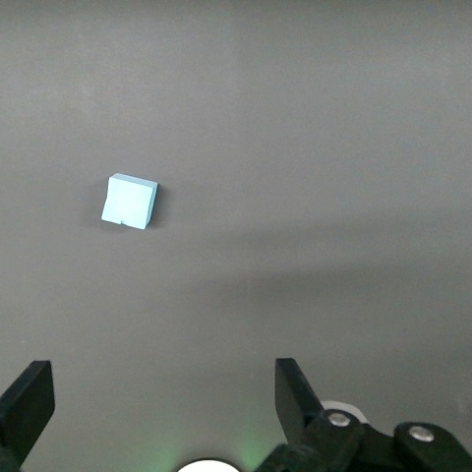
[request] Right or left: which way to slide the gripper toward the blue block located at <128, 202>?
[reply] Left.
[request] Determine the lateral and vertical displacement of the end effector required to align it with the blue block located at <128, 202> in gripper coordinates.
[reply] Left: 7.4 centimetres / up: 8.3 centimetres.
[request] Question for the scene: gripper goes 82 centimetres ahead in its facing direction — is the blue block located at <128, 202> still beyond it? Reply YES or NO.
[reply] NO.
